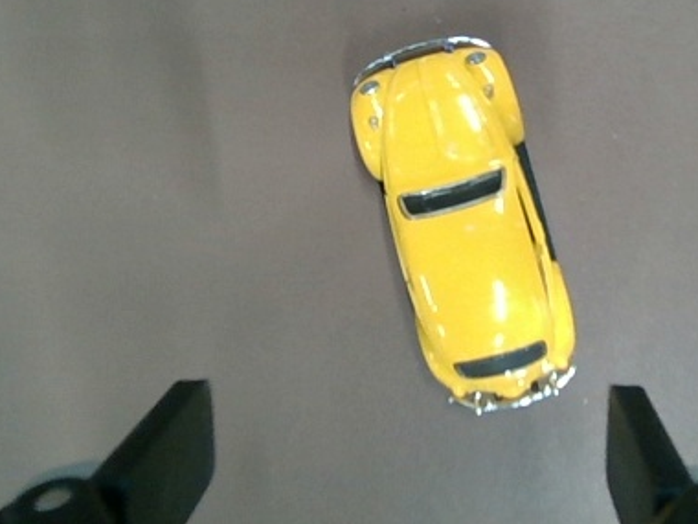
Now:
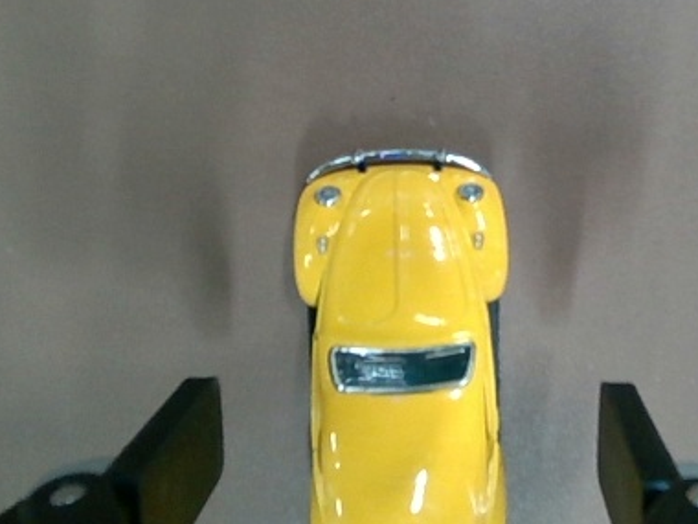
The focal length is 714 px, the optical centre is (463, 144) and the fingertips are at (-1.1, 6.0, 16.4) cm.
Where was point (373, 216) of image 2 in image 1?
[404, 90]
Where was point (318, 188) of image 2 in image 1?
[362, 85]
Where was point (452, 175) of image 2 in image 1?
[460, 52]
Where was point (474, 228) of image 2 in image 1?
[484, 82]
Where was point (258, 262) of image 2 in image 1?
[331, 160]
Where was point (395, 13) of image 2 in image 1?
out of view
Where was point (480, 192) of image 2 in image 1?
[483, 56]
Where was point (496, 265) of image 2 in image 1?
[509, 107]
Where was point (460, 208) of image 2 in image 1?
[470, 71]
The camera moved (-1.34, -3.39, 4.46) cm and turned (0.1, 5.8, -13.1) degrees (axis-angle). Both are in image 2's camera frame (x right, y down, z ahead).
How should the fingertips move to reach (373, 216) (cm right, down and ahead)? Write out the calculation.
Match in image 1: (404, 90)
Lens distortion: small
Corrected for the turn = (404, 90) rotated by (-0.1, -5.8, 13.1) degrees = (345, 70)
Shift in y = 70 − 216 = -146 px
Pixels from centre = 70 − 144 = -74 px
Depth = (focal length × move down − pixels from centre × move ahead) ÷ shift = (714 × (-3.39) − (-74) × 4.46) ÷ (-146) = (-2420.46 − (-330.04)) ÷ (-146) = -2090.42 ÷ (-146) = 14.3 cm
Right of the camera = (x − centre x) × depth ÷ focal length = (373 − 463) × 14.3 ÷ 714 = -1.8 cm
Down from the camera = (y − centre y) × depth ÷ focal length = (216 − 144) × 14.3 ÷ 714 = 1.4 cm
Offset = (right, down, depth) − fingertips = (-1.8, 1.4, 14.3) − (-1.1, 6.0, 16.4) = (-0.7, -4.6, -2.1) cm
Between the fingers? no
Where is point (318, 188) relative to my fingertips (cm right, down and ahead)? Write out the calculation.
Match in image 1: (362, 85)
Lens distortion: small
Corrected for the turn = (362, 85) rotated by (-0.1, -5.8, 13.1) degrees = (304, 55)
Shift in y = 55 − 188 = -133 px
Pixels from centre = 55 − 144 = -89 px
Depth = (focal length × move down − pixels from centre × move ahead) ÷ shift = (714 × (-3.39) − (-89) × 4.46) ÷ (-133) = (-2420.46 − (-396.94)) ÷ (-133) = -2023.52 ÷ (-133) = 15.2 cm
Right of the camera = (x − centre x) × depth ÷ focal length = (318 − 463) × 15.2 ÷ 714 = -3.1 cm
Down from the camera = (y − centre y) × depth ÷ focal length = (188 − 144) × 15.2 ÷ 714 = 0.9 cm
Offset = (right, down, depth) − fingertips = (-3.1, 0.9, 15.2) − (-1.1, 6.0, 16.4) = (-2.0, -5.1, -1.2) cm
Between the fingers? no
